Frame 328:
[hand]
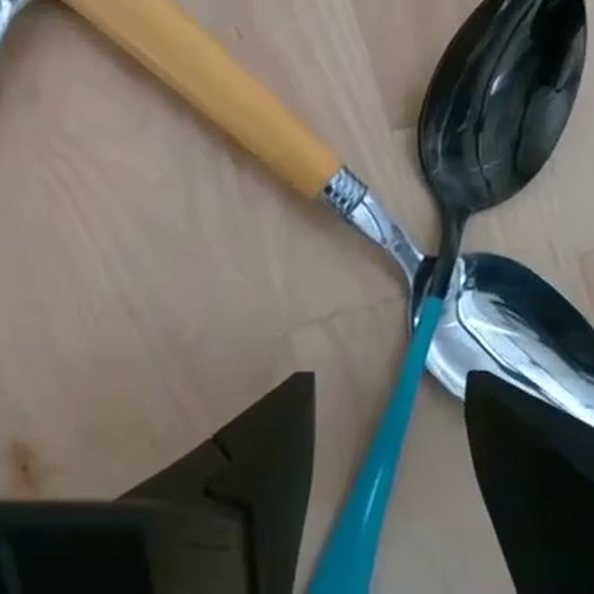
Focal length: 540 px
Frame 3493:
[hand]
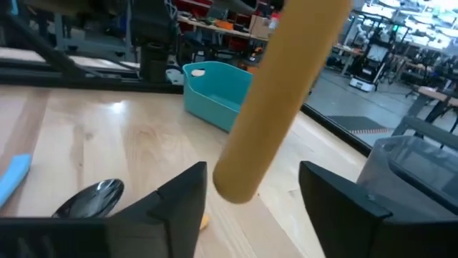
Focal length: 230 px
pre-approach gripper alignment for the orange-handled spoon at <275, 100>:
Right by 0.4 centimetres; up by 3.8 centimetres
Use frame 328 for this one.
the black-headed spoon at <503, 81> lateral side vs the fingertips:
Right
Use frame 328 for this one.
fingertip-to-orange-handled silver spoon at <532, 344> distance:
5.4 centimetres
